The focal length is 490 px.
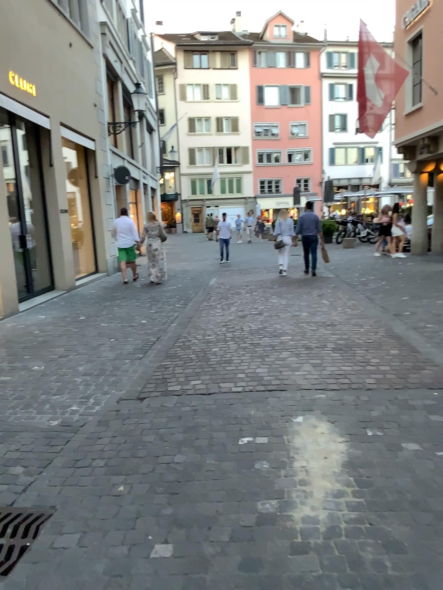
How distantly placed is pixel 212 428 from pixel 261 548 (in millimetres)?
1233

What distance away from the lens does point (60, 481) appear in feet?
8.79

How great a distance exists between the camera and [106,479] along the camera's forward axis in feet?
8.73

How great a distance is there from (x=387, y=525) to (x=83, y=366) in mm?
3327

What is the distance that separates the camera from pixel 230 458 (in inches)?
109

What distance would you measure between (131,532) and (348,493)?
1028 millimetres

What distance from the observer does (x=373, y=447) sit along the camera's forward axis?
2809 millimetres

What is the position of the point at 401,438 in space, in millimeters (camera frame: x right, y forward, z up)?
(1075, 2914, -889)

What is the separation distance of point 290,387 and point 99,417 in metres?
1.48

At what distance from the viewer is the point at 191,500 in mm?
2389

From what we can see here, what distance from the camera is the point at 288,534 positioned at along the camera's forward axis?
2070mm

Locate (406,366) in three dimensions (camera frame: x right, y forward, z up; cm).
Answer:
(160, 423, -67)

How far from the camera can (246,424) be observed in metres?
3.23

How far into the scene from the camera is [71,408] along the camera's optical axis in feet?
12.2

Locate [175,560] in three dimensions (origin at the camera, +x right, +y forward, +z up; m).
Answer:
(-0.18, 1.98, -1.10)

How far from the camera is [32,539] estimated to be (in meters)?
2.21
